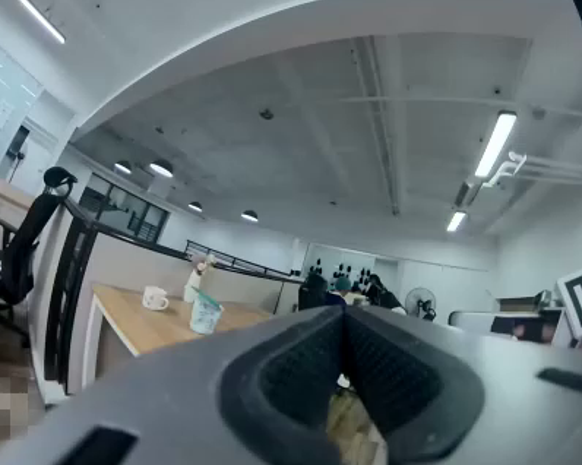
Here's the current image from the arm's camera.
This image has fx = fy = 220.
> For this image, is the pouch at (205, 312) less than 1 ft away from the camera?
no
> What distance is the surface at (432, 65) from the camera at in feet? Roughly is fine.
about 5 ft
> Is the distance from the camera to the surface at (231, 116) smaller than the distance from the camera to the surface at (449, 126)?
no
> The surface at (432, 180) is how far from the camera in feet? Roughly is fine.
about 12 ft
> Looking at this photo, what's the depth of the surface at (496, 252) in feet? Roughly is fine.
about 14 ft
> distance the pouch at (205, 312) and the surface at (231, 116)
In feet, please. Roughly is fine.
about 13 ft
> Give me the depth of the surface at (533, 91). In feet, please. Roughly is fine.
about 4 ft
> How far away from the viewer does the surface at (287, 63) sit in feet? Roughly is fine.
about 8 ft
